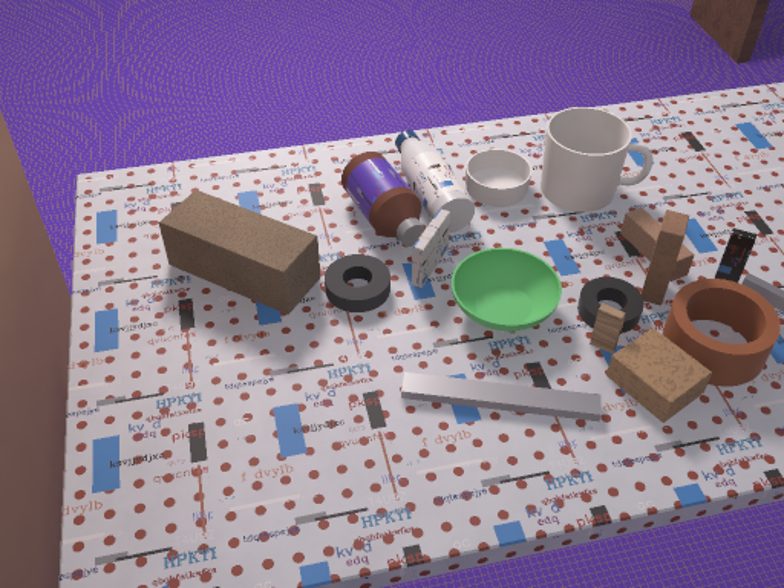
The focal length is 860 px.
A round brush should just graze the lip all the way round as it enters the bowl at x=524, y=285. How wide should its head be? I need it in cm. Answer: 11 centimeters
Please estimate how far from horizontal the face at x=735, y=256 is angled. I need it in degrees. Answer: 90 deg
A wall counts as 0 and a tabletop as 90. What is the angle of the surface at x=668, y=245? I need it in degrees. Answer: 0 deg
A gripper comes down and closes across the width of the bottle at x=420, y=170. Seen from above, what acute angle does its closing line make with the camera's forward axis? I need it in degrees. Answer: 70 deg
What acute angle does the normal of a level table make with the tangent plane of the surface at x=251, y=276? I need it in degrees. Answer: 0 deg
